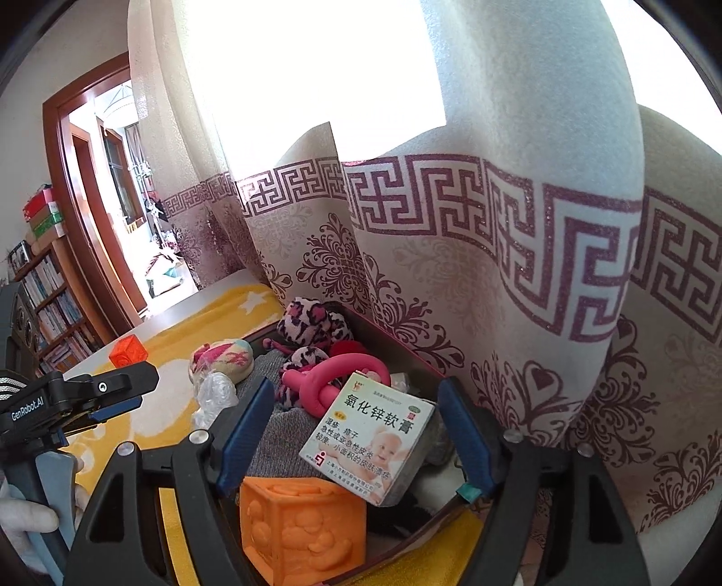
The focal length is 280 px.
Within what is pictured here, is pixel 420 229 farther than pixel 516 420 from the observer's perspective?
Yes

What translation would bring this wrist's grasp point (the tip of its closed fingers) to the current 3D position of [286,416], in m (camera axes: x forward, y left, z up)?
(0.043, 0.048, -0.036)

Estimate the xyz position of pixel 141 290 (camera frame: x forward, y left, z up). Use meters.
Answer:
(2.267, 2.251, 0.185)

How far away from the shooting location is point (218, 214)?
19.11 inches

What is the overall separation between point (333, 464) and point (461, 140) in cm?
16.3

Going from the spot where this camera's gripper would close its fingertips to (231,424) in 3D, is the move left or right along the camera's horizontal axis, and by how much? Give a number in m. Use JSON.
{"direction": "left", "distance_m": 0.043}

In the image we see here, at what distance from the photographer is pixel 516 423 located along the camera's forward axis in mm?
118

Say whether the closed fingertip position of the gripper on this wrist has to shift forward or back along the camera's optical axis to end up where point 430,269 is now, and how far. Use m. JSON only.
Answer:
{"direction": "forward", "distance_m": 0.043}

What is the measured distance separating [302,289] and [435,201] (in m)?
0.261

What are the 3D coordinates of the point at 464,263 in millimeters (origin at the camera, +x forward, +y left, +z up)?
(153, -64, 26)

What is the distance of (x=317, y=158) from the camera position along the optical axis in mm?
282

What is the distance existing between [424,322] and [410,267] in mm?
46

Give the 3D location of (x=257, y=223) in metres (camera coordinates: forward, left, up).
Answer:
(0.314, 0.120, 0.103)

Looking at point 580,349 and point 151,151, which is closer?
point 580,349

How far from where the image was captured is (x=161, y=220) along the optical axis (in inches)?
132.03

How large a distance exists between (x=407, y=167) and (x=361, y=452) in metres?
0.146

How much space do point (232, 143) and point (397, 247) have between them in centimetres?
24.1

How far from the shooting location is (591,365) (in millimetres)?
74

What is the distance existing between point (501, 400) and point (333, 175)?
0.870 ft

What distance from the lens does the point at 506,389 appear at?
12.3 cm

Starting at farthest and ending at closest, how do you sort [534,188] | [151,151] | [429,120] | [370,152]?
[151,151], [370,152], [429,120], [534,188]

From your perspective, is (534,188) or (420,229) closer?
(534,188)

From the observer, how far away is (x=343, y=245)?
0.342 m

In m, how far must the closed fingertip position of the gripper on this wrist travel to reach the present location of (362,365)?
0.063

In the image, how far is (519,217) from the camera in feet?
0.244

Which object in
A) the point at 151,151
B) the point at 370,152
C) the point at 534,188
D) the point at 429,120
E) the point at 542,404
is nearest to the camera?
the point at 534,188

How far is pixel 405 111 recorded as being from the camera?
0.402 ft
